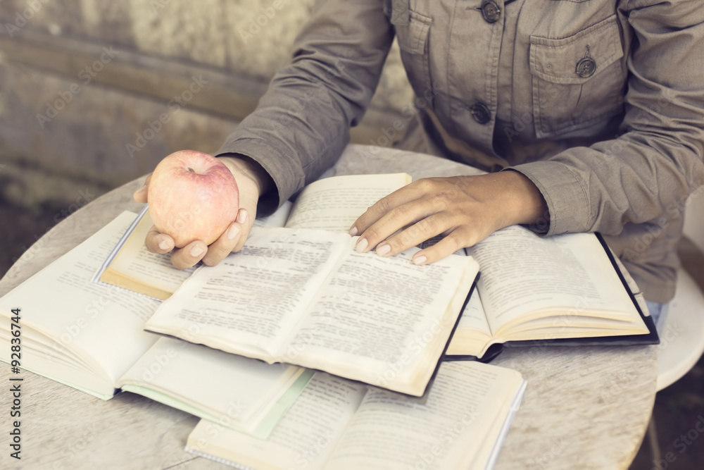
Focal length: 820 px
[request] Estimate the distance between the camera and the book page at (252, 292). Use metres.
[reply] Approx. 0.664m
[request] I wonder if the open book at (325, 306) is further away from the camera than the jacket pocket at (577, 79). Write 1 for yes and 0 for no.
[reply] 0
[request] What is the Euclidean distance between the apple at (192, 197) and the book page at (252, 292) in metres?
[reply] Approx. 0.097m
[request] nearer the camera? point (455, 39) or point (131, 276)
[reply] Point (131, 276)
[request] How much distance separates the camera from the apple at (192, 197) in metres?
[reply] Approx. 0.686m
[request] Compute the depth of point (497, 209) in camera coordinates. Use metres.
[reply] Approx. 0.736m
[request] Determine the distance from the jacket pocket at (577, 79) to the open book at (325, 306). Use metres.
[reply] Approx. 0.373m
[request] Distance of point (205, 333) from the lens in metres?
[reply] Approx. 0.626m
